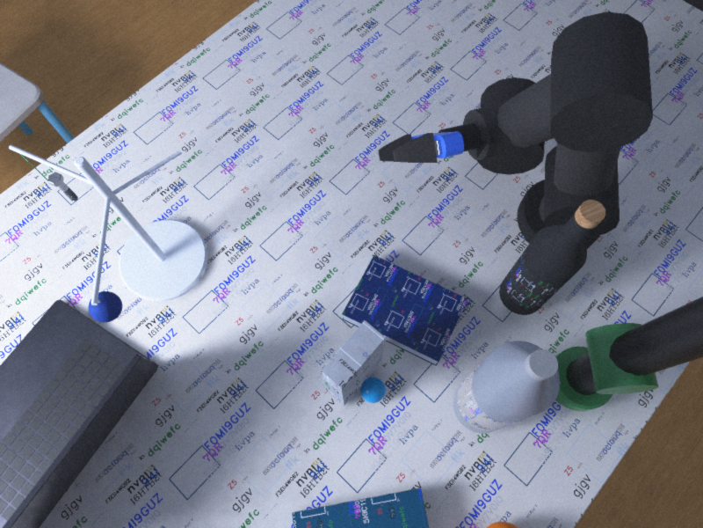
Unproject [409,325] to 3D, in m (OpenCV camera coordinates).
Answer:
(0.094, 0.099, 0.871)

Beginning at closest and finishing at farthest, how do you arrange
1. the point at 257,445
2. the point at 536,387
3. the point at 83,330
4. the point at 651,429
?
the point at 536,387
the point at 257,445
the point at 83,330
the point at 651,429

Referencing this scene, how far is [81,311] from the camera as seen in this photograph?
91.7 centimetres

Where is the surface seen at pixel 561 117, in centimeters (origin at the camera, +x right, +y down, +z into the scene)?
(24.7, -17.1, 63.2)

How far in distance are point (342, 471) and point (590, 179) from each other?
0.563 metres

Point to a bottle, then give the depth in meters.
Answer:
[550,260], 0.727 meters

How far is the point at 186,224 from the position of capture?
0.962 m

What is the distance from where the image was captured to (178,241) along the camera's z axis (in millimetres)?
950

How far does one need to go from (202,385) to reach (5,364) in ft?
1.053

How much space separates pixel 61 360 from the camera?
34.41 inches

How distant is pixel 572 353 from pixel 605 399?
0.081m

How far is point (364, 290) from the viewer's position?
35.21 inches

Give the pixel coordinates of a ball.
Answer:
[373,390]

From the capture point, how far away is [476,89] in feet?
3.567

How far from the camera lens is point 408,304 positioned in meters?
0.885

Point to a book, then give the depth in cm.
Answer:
(405,309), 88.2 cm

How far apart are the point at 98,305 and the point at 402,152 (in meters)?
0.479

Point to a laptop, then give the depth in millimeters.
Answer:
(56, 406), 847 millimeters

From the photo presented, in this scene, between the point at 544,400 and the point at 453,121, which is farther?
the point at 453,121

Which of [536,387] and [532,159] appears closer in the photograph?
[536,387]

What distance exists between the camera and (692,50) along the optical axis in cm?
112.0
